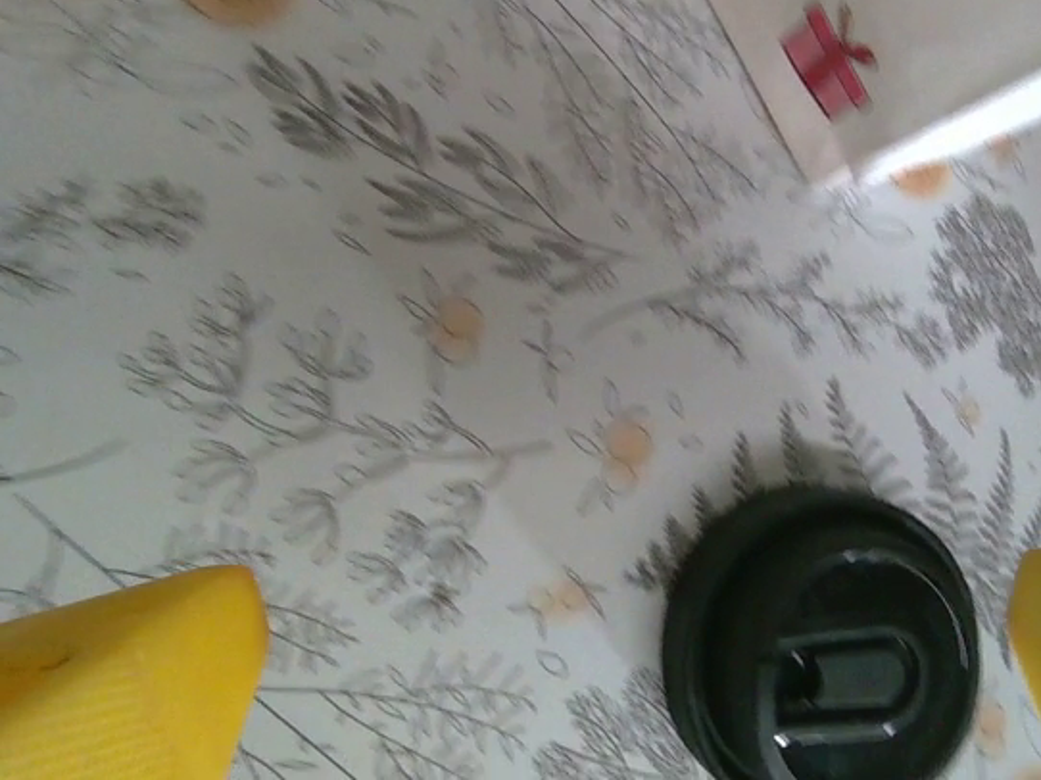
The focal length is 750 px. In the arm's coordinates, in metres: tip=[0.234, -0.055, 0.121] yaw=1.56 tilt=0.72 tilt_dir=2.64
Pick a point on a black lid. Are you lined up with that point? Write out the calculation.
Black lid: at (823, 636)
Where the gripper would land if lowered straight down: (472, 521)
Gap right in the picture ≈ 0.080 m
Gap up in the picture ≈ -0.029 m
Picture right, in the arm's axes = (cos(yaw), sin(yaw)) = (cos(1.56), sin(1.56)) = (0.011, 1.000)
Picture up, in the arm's axes = (-sin(yaw), cos(yaw)) = (-1.000, 0.011)
Move = gap right × picture right + gap up × picture up = 0.080 × (0.011, 1.000) + (-0.029) × (-1.000, 0.011) = (0.030, 0.080) m
New position = tip + move = (0.234, -0.055) + (0.030, 0.080) = (0.264, 0.025) m
Distance to move = √(0.030² + 0.080²) = 0.085 m
Lined up (within 0.02 m)? 0.085 ≥ 0.02, so no
